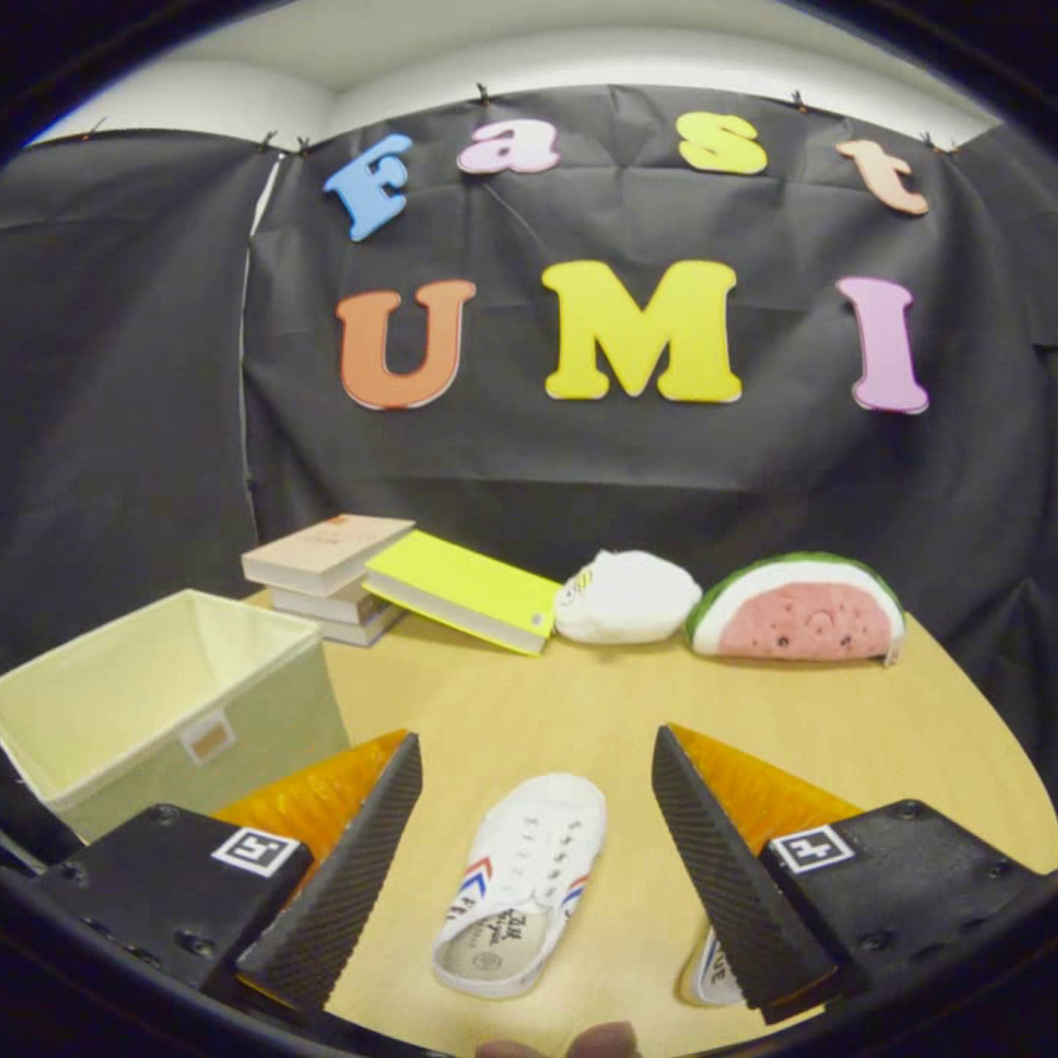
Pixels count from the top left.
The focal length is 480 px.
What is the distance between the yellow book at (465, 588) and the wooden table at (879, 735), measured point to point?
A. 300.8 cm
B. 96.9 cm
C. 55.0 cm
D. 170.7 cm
C.
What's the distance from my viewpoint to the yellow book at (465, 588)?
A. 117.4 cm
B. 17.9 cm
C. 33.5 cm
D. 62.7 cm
D.
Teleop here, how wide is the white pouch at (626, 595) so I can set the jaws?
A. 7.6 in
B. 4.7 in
A.
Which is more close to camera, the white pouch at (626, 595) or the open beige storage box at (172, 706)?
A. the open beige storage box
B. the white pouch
A.
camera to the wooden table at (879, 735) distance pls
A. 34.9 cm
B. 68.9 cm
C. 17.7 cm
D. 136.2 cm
A.
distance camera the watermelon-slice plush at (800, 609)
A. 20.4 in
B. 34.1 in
A.
